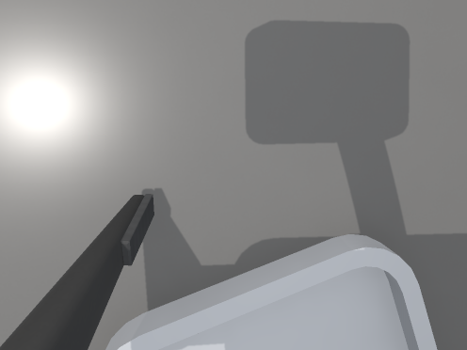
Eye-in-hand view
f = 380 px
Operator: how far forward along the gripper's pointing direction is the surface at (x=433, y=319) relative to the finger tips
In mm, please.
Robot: Roughly 10 mm
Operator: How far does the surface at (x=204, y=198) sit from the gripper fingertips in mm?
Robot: Roughly 39 mm
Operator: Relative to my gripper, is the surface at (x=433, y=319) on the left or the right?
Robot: Right
